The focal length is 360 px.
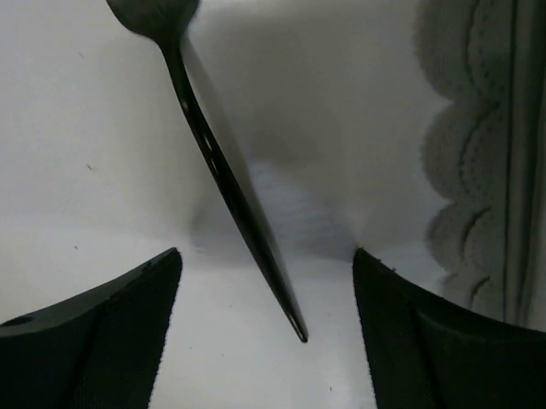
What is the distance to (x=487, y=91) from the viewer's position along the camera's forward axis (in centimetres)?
10.0

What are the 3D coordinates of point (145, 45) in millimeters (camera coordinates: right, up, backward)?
(-38, 48, -109)

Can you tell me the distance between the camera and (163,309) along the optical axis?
128 millimetres

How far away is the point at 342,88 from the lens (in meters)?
0.11

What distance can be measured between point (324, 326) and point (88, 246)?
0.12m

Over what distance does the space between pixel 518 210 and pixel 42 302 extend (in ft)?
0.79

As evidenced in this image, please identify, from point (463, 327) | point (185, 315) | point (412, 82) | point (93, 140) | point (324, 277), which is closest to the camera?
point (463, 327)

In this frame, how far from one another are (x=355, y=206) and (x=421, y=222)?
2.6 centimetres

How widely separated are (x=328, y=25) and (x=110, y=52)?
6.7 centimetres

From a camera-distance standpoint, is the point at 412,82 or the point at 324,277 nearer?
the point at 412,82

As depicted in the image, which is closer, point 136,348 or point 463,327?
point 463,327

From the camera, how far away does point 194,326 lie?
0.20 meters

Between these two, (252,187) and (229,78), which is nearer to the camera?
(229,78)

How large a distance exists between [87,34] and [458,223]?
0.455ft

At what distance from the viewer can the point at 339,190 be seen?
0.13m

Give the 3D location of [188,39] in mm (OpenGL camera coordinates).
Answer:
(-25, 48, -106)

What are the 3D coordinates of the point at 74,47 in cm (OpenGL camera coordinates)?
(-6.1, 4.9, -11.3)

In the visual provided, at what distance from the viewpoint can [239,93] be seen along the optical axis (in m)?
0.11

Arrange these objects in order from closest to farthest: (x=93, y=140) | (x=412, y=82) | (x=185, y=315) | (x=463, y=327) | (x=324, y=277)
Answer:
1. (x=463, y=327)
2. (x=412, y=82)
3. (x=93, y=140)
4. (x=324, y=277)
5. (x=185, y=315)

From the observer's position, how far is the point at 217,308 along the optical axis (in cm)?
18.9

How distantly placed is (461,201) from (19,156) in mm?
169

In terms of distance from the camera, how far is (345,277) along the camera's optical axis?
0.16 m

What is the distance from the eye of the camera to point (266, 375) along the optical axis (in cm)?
22.7
